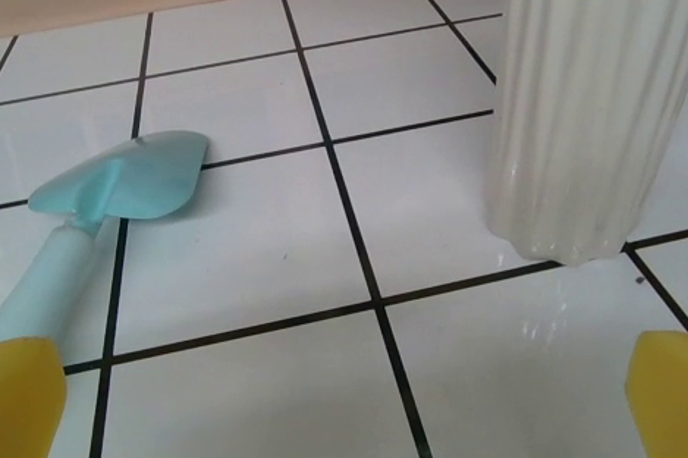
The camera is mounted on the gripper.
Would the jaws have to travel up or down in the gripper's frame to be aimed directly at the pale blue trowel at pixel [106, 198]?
down
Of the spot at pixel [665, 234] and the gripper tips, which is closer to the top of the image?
the spot at pixel [665, 234]
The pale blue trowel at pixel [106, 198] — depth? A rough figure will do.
236 mm
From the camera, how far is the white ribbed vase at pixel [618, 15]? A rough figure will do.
157 mm
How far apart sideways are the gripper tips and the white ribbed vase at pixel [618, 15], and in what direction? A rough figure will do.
76 mm to the right
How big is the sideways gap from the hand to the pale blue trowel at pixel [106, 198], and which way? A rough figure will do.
95 mm to the left
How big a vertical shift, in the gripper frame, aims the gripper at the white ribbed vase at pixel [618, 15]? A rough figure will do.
36 mm up
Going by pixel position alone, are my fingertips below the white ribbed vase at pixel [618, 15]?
yes
